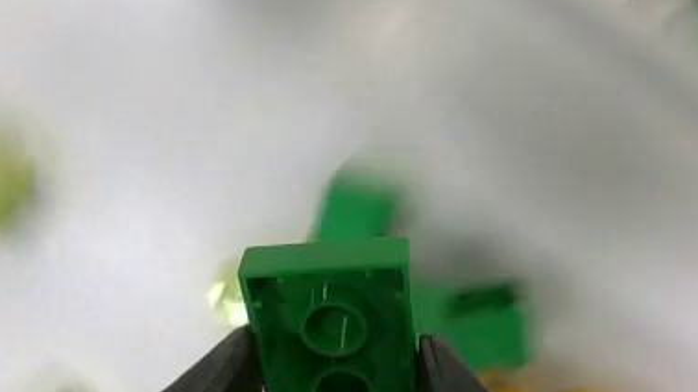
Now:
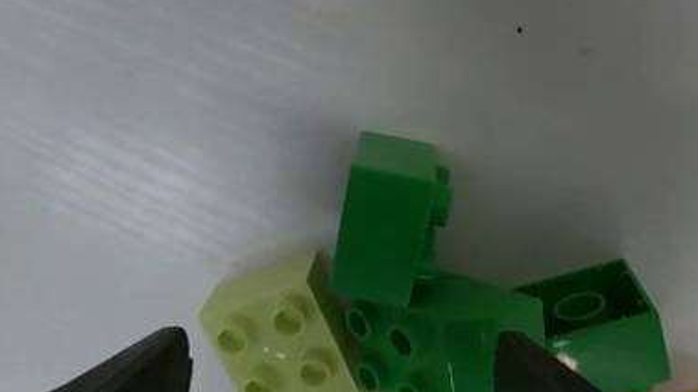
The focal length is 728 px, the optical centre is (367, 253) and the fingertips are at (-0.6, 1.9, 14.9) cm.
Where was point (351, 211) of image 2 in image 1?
[329, 216]
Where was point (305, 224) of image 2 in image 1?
[300, 217]
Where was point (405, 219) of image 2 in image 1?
[363, 223]
